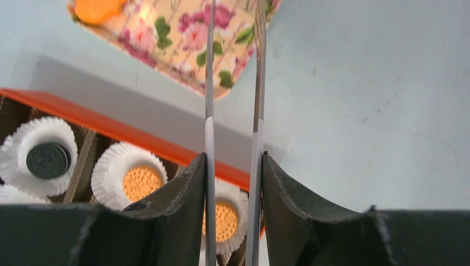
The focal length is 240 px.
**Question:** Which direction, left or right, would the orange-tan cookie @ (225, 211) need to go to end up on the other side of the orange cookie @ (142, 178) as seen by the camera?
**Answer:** left

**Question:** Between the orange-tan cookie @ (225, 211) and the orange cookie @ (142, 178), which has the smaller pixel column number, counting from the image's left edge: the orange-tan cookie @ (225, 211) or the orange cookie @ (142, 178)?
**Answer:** the orange cookie

